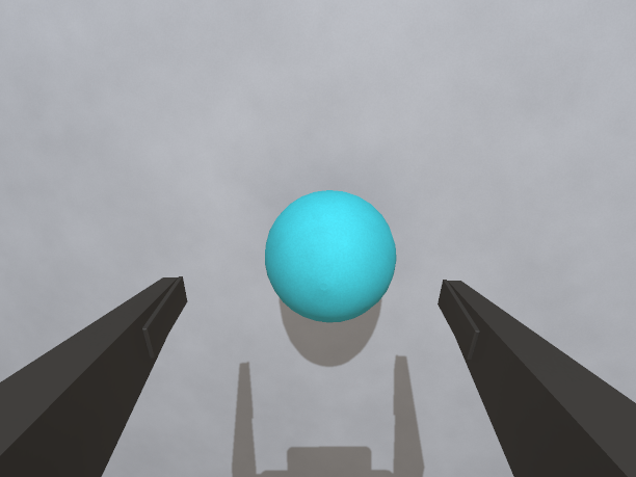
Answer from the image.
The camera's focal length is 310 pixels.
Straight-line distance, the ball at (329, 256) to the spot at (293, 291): 2.4 cm.
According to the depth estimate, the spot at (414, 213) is 18.6 cm from the camera.
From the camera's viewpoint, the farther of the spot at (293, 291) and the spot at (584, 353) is the spot at (584, 353).
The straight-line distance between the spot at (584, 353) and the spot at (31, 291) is 39.0 cm.
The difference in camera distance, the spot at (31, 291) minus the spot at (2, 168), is 3.2 cm.
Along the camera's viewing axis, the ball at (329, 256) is 13.2 cm out.
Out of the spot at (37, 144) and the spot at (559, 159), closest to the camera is the spot at (559, 159).
